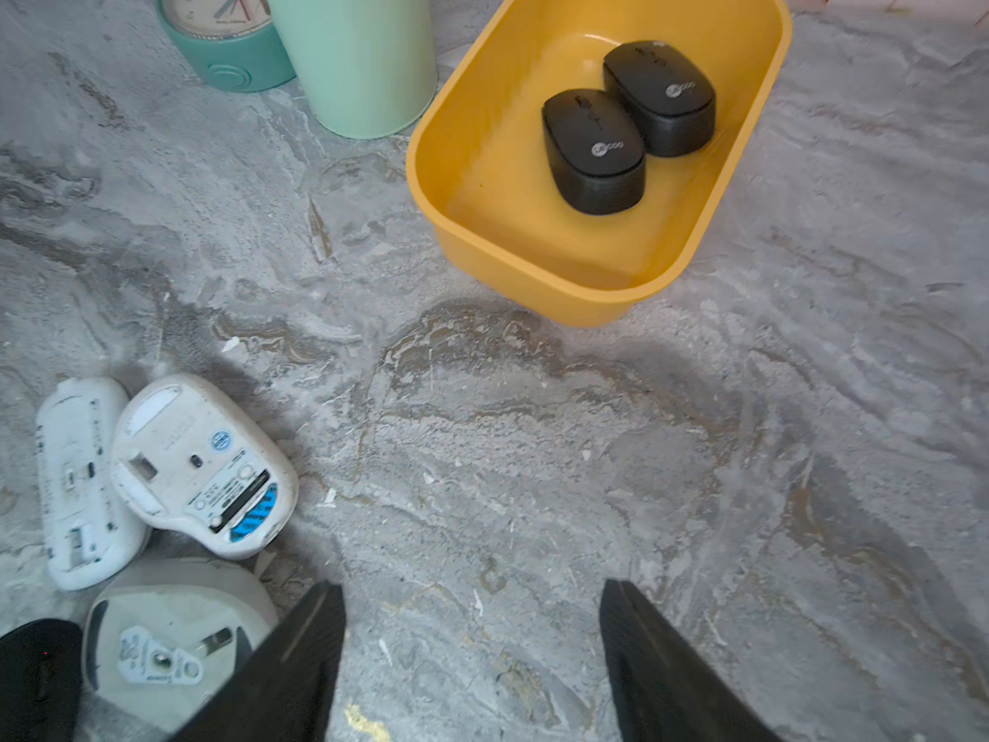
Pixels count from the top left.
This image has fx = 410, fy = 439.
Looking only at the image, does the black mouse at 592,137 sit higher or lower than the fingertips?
Higher.
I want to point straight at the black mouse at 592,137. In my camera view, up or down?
Up.
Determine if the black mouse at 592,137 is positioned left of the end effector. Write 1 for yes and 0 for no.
0
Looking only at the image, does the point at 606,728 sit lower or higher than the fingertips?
Lower.
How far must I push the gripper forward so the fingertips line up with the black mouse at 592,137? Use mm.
244 millimetres.
